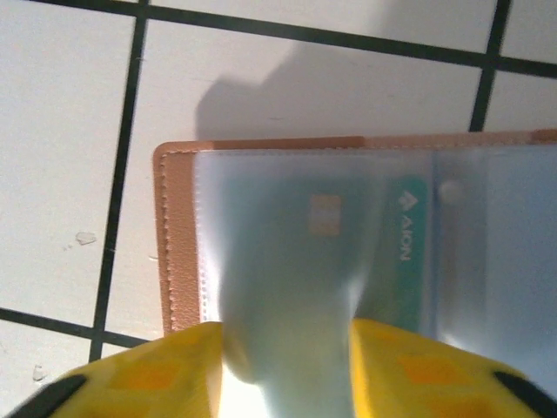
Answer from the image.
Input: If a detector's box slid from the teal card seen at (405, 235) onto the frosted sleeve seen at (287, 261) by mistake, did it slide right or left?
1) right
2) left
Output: 2)
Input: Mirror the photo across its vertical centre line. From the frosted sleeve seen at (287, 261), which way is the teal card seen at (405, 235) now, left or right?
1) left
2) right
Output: 1)
